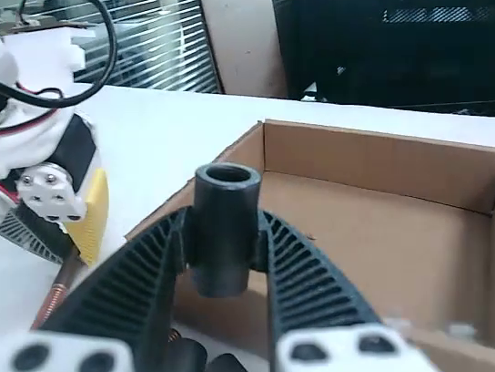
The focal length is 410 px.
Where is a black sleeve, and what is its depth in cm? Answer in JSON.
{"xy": [227, 228], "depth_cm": 11.0}
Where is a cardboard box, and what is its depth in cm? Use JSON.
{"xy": [372, 215], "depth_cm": 26.5}
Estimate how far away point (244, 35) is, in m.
1.01
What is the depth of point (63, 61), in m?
0.19
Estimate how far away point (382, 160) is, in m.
0.28
